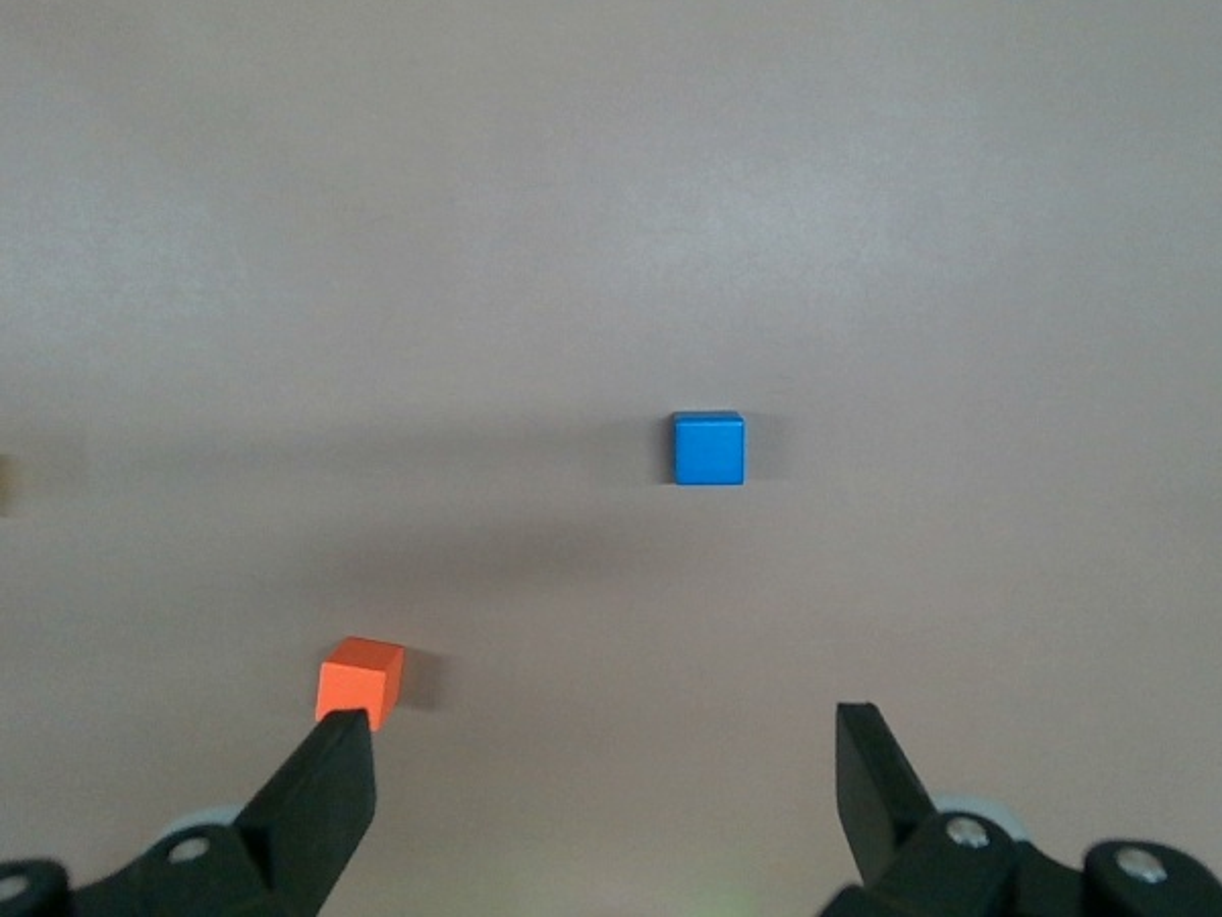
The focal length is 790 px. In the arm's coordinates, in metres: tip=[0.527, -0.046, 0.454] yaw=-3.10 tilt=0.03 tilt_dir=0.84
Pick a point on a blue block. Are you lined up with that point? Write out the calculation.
Blue block: pixel (707, 437)
Spot straight below the gripper: (650, 426)
Error right in the picture ≈ 0.043 m
Error up in the picture ≈ -0.002 m
Picture right, in the arm's axes = (cos(yaw), sin(yaw)) = (cos(-3.10), sin(-3.10)) = (-0.999, -0.042)
Picture up, in the arm's axes = (-sin(yaw), cos(yaw)) = (0.042, -0.999)
Move = error right × picture right + error up × picture up = 0.043 × (-0.999, -0.042) + (-0.002) × (0.042, -0.999) = (-0.043, 0.000) m
Goal = tip + move = (0.527, -0.046) + (-0.043, 0.000) = (0.484, -0.046) m
Length of the move = √((-0.043)² + 0.000²) = 0.043 m
Lined up (within 0.02 m)? 0.043 ≥ 0.02, so no
